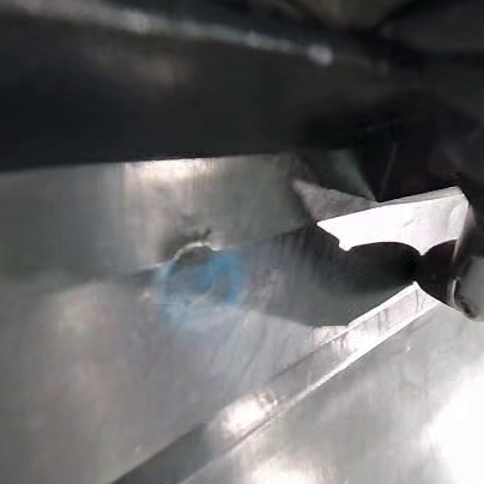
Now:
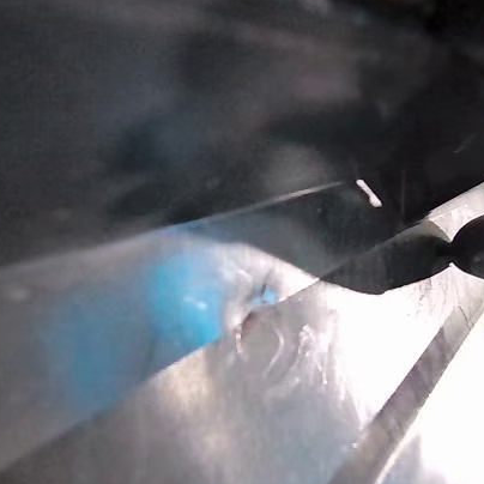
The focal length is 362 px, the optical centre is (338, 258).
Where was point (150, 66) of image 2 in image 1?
on the gripper
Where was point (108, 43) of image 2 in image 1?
on the gripper
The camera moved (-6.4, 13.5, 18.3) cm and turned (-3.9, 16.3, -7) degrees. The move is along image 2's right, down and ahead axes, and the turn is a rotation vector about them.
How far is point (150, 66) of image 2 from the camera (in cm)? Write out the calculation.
Match in image 1: it moves with the camera, so can't triangulate
Depth ≈ 3.9 cm
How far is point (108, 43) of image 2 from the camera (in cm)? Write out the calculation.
Match in image 1: it moves with the camera, so can't triangulate
Depth ≈ 3.5 cm
